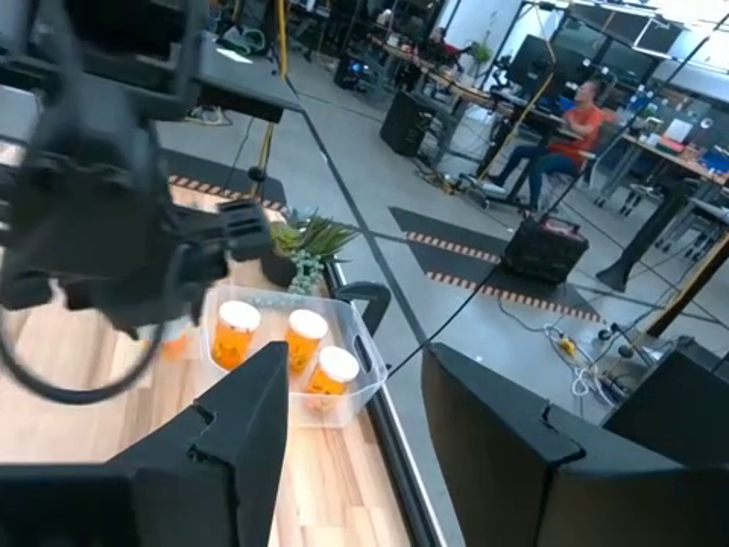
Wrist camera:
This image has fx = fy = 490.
Depth estimate for the surface at x=503, y=306, please.

I'd say 3.23 m.

What's the distance from my viewpoint to the surface at x=597, y=233?

Close to 5.39 m.

Give me the direct distance from the surface at x=73, y=379 to the surface at x=503, y=306.

Around 3.01 m, point to point.

